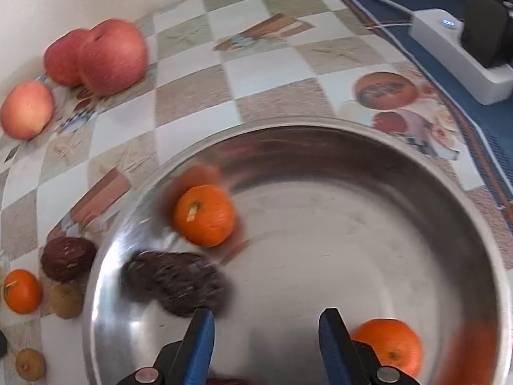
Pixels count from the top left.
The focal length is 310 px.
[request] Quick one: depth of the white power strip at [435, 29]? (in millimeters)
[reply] 200 mm
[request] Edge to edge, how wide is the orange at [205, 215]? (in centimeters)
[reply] 3.5 cm
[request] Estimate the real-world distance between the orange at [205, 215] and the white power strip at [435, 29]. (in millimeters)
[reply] 258 mm
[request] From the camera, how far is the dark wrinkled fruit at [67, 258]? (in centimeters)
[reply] 17.3 cm
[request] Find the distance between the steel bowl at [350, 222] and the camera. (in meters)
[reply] 0.177 m
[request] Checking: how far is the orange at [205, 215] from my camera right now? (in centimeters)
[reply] 16.4 cm
